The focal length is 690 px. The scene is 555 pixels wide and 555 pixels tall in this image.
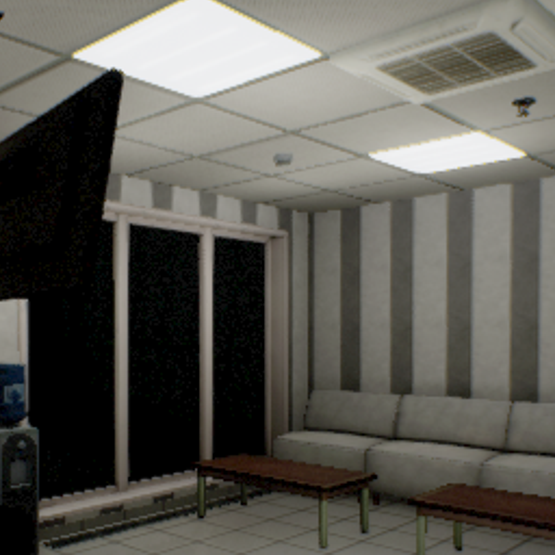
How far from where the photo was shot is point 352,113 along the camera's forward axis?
5.00 meters

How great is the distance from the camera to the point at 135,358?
22.4 feet

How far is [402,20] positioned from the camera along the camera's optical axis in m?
3.60

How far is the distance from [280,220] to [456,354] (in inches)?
101

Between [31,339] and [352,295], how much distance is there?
4.01 meters

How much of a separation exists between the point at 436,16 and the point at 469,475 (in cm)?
444

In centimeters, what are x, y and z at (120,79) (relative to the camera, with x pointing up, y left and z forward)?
(75, 62, 273)

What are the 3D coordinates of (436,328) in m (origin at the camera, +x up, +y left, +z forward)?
(-0.60, -1.69, 7.81)

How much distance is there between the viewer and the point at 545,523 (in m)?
4.68

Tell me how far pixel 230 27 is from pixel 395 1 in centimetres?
78

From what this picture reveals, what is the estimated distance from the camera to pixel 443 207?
7882 mm

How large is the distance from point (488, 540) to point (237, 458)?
2.42m

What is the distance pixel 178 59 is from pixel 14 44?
0.87 m

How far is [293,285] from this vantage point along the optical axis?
8.65 meters

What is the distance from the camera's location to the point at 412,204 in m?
8.10

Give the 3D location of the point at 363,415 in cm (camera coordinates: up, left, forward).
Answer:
(-161, -95, 799)

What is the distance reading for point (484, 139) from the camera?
19.0ft

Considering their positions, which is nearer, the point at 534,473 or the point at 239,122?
the point at 239,122

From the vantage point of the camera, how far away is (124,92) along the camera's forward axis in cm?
438
